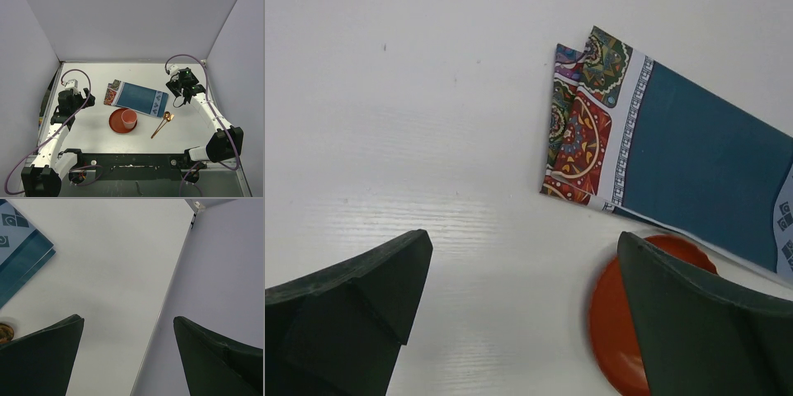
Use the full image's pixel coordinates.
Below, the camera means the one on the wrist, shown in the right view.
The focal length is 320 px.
range the spot at (x=316, y=158) to the placemat seen at (x=702, y=173)	41.5 centimetres
depth of the spot at (x=368, y=292)	9.7 centimetres
estimated depth of the placemat seen at (x=702, y=173)	39.5 centimetres
viewer distance to the spot at (x=428, y=256)	15.1 centimetres
estimated depth of the spot at (x=457, y=237)	30.2 centimetres
